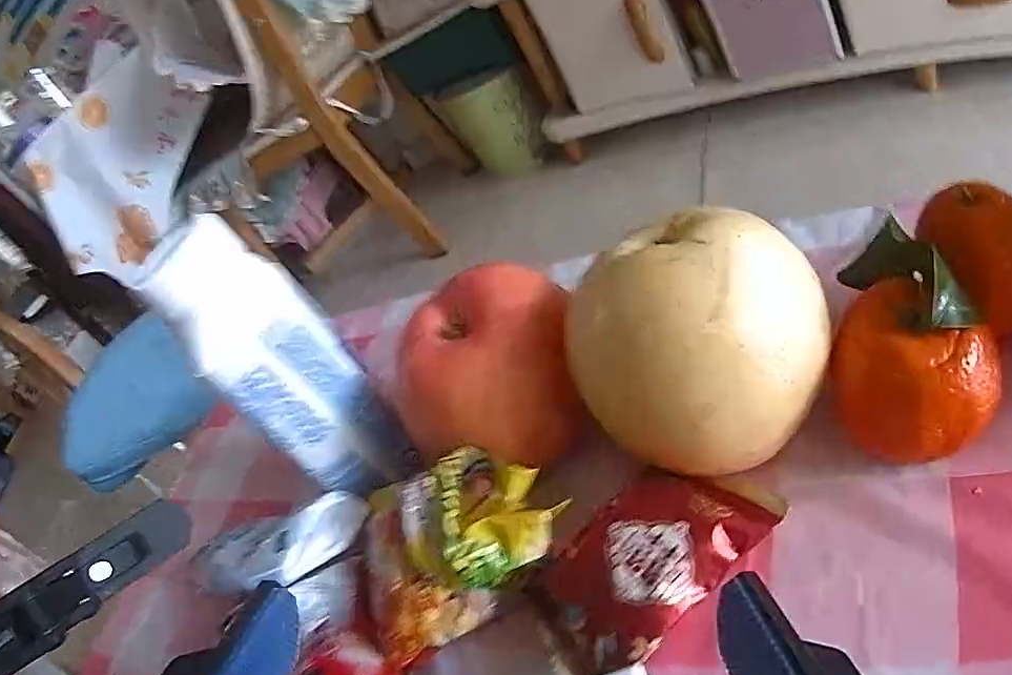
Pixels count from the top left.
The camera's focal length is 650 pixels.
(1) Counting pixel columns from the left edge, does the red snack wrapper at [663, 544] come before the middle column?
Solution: No
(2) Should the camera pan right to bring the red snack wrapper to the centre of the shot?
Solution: Yes
